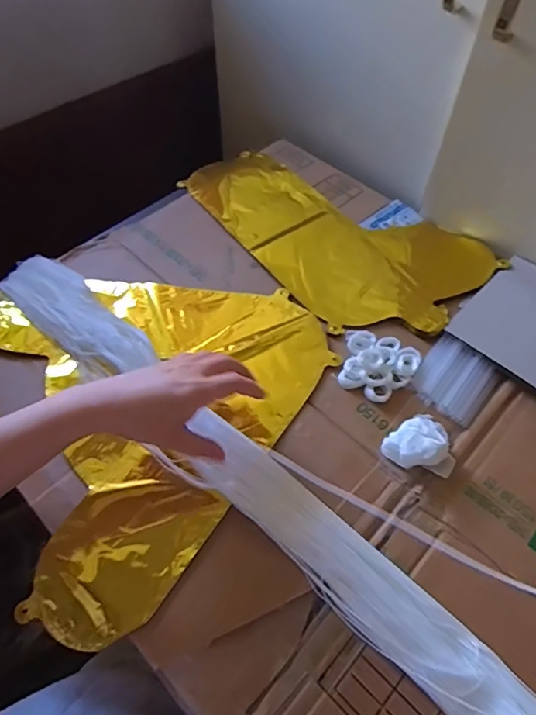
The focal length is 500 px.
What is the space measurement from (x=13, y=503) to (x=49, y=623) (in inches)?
23.27

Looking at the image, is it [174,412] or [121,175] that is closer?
[174,412]

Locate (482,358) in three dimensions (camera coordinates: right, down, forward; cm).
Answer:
(22.9, 0.1, 53.1)

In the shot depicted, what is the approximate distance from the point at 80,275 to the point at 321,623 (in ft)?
1.482

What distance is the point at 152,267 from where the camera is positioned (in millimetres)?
607

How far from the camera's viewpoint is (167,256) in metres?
0.618

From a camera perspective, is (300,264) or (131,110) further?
(131,110)

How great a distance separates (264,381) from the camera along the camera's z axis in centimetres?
51.0

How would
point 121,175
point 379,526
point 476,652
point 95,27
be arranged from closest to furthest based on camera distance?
1. point 476,652
2. point 379,526
3. point 95,27
4. point 121,175

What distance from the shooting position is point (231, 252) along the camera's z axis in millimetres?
615

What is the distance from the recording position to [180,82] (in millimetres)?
1053

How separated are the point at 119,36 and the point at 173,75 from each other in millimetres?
136

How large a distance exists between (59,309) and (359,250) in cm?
36.2

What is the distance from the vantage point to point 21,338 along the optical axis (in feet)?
1.801

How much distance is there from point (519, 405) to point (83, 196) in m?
0.968

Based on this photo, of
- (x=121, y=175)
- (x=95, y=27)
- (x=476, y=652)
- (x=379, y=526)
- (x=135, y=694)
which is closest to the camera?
(x=476, y=652)

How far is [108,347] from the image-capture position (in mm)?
505

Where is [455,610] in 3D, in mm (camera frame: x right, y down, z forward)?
(151, 204, 402)

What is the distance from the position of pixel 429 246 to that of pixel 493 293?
10.9 cm

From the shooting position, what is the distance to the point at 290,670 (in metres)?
0.382

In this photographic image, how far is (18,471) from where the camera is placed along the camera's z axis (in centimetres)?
38.1

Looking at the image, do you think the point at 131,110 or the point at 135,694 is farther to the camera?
the point at 131,110

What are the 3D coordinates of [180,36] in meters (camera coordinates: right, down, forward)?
(-0.199, -0.730, 1.137)
